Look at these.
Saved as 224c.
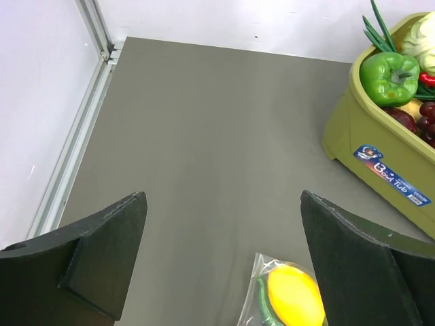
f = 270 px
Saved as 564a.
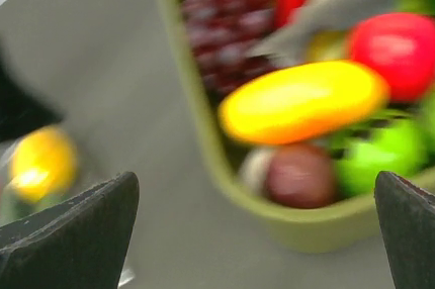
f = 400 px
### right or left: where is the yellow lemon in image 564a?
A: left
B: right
A

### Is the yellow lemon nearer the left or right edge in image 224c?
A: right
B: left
A

